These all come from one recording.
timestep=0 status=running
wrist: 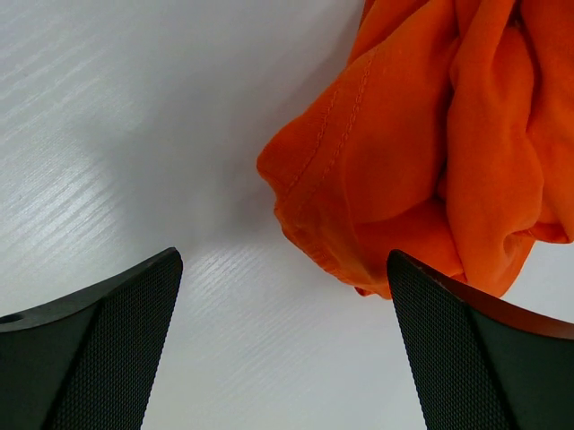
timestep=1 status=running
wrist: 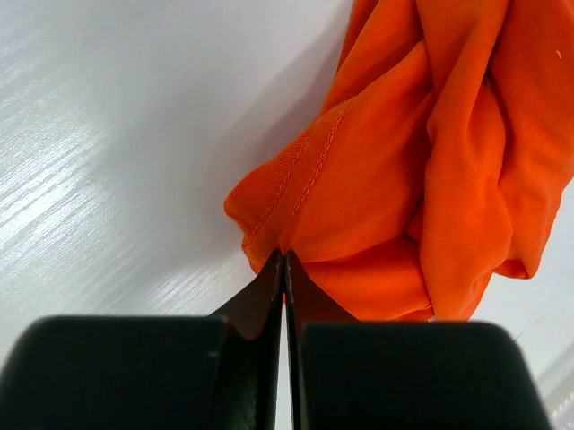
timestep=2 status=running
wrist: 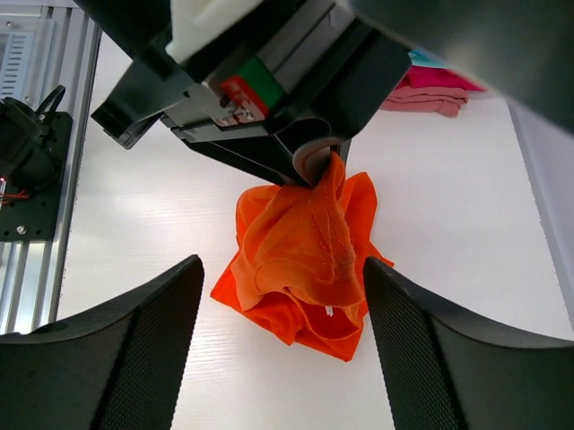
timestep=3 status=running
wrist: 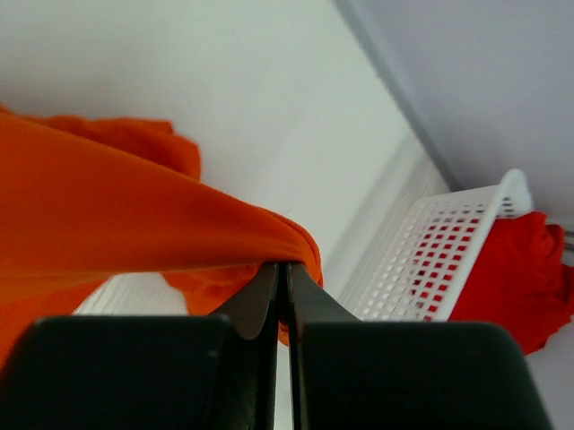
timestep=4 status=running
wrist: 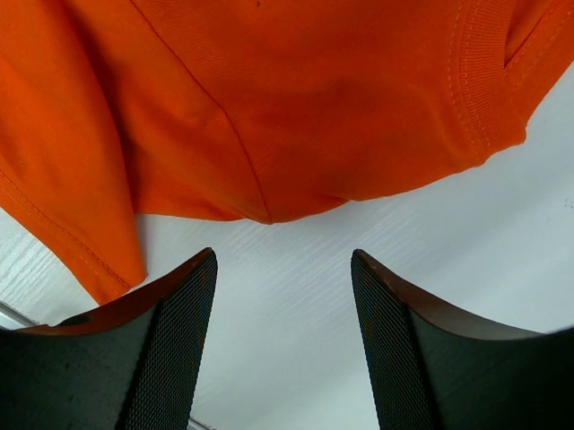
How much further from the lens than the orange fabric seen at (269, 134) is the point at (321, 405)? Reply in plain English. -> About 9.4 cm further away.
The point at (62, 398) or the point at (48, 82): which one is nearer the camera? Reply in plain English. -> The point at (62, 398) is closer to the camera.
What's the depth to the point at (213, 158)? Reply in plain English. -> Looks like 14.8 cm.
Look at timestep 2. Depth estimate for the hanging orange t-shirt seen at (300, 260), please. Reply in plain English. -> About 15.0 cm from the camera.
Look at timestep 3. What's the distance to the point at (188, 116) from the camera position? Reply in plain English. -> Depth: 23.1 cm.
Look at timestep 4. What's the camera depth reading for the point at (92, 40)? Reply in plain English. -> 12.2 cm, roughly.
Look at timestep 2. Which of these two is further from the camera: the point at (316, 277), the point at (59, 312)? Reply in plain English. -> I think the point at (59, 312).
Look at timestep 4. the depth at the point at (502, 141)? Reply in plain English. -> I'd estimate 15.3 cm.
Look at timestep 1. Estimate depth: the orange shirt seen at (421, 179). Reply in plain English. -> Estimated at 15.9 cm.
